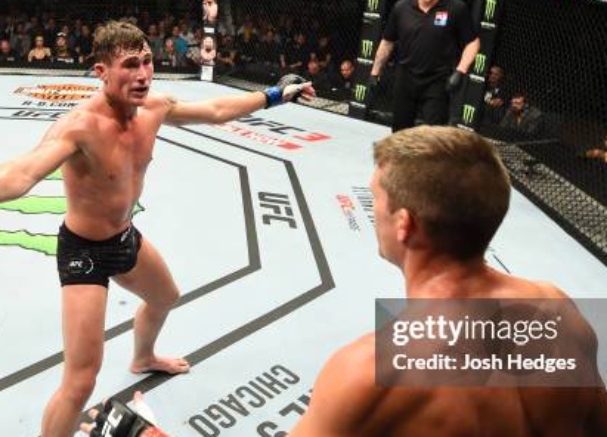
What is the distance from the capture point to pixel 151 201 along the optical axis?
4396 millimetres

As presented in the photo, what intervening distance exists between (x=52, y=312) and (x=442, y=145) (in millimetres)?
2560

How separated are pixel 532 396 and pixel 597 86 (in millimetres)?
6941

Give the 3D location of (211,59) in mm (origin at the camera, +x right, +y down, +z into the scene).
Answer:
(-1103, -1907, 7972)

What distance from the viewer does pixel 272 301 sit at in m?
3.30

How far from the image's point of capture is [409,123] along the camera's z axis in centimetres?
486

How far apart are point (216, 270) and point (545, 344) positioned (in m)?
2.63

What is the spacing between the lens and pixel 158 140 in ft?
18.5

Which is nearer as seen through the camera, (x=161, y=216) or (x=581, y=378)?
(x=581, y=378)

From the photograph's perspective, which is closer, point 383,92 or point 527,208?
point 527,208

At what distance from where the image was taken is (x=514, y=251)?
4055 mm

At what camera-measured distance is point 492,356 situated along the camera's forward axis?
1.00m

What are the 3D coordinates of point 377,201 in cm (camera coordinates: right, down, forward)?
(12, -3, 107)

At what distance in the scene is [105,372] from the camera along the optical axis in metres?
2.69

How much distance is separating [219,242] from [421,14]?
218cm

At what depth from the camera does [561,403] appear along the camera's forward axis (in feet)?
3.44

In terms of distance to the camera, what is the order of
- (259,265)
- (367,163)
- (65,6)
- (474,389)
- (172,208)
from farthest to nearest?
(65,6) → (367,163) → (172,208) → (259,265) → (474,389)

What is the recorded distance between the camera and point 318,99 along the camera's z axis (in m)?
7.52

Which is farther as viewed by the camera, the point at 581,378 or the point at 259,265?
the point at 259,265

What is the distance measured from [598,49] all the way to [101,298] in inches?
267

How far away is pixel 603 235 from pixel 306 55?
18.0 ft

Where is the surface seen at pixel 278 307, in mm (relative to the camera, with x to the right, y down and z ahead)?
(-125, 442, 3250)

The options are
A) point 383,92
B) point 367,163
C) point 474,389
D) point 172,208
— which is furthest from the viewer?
point 383,92
